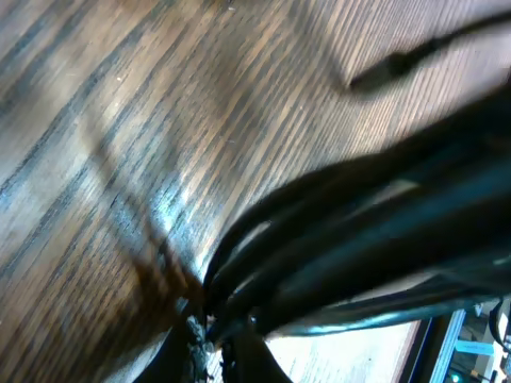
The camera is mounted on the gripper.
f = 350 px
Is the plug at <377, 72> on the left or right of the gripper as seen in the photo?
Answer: right
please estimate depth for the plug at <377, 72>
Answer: 149 mm
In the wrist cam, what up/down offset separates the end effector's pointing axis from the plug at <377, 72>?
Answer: up: 53 mm
